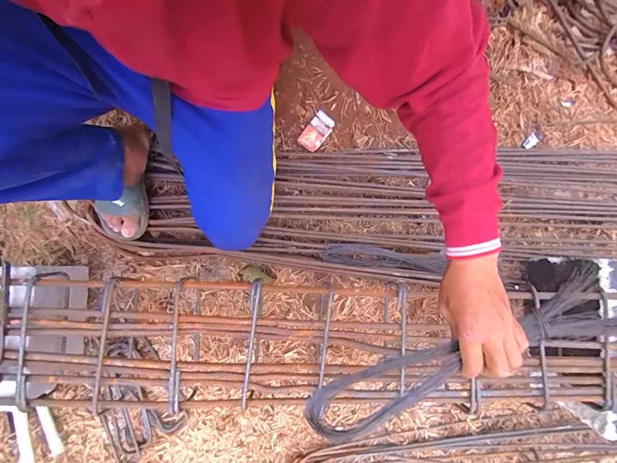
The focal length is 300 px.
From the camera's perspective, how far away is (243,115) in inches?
20.32

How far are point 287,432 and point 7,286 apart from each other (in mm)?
651

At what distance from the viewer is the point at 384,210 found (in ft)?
2.807

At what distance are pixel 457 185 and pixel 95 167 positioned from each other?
1.875 ft

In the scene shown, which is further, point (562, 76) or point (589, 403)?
point (562, 76)

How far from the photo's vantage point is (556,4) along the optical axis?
100.6cm

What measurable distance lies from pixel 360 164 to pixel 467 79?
544 millimetres

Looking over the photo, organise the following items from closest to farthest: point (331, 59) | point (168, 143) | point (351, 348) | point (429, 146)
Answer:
1. point (331, 59)
2. point (429, 146)
3. point (168, 143)
4. point (351, 348)

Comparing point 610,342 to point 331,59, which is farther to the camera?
point 610,342

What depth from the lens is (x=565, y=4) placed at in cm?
101.9

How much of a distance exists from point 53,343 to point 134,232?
27.7cm

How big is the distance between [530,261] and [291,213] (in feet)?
2.173

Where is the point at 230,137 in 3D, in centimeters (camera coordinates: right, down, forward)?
(-13.5, -16.2, 51.5)

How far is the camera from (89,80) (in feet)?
1.262

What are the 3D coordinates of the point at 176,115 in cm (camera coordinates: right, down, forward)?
(-20.5, -18.0, 46.3)

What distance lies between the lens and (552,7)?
1.007 m

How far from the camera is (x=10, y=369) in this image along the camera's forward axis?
53.0cm

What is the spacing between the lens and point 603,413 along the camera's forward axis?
582 mm

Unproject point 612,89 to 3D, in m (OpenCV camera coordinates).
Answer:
(1.044, -0.486, 1.024)

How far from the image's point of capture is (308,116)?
0.814 metres

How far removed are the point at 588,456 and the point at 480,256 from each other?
0.859 meters

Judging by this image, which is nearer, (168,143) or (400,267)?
(168,143)

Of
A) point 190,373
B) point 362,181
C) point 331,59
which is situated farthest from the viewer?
point 362,181
